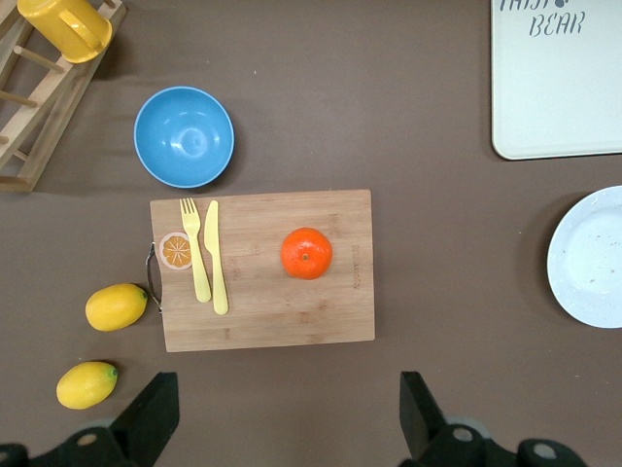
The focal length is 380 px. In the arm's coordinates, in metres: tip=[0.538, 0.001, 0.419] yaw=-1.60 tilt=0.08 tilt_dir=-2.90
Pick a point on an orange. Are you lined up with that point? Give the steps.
Orange: pixel (305, 248)
Spot straight below the gripper: (301, 240)
Offset right in the image ≈ 0.005 m
Offset up in the image ≈ -0.010 m
Image right, in the arm's axes = (cos(yaw), sin(yaw)) = (cos(-1.60), sin(-1.60)) = (-0.029, -1.000)
Image up, in the arm's axes = (-sin(yaw), cos(yaw)) = (1.000, -0.029)
Move = offset right × image right + offset up × image up = 0.005 × (-0.029, -1.000) + (-0.010) × (1.000, -0.029) = (-0.010, -0.005) m
Target = tip + move = (0.538, 0.001) + (-0.010, -0.005) = (0.528, -0.004) m
Length of the move = √((-0.010)² + (-0.005)²) = 0.011 m
Lined up (within 0.02 m)? 0.011 < 0.02, so yes
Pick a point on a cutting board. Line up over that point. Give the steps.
Cutting board: pixel (277, 310)
Spot straight below the gripper: (301, 240)
Offset right in the image ≈ -0.041 m
Offset up in the image ≈ -0.116 m
Image right, in the arm's axes = (cos(yaw), sin(yaw)) = (cos(-1.60), sin(-1.60)) = (-0.029, -1.000)
Image up, in the arm's axes = (-sin(yaw), cos(yaw)) = (1.000, -0.029)
Move = offset right × image right + offset up × image up = -0.041 × (-0.029, -1.000) + (-0.116) × (1.000, -0.029) = (-0.115, 0.044) m
Target = tip + move = (0.538, 0.001) + (-0.115, 0.044) = (0.423, 0.045) m
Length of the move = √((-0.115)² + 0.044²) = 0.123 m
Lined up to begin with (within 0.02 m)? 0.123 ≥ 0.02, so no
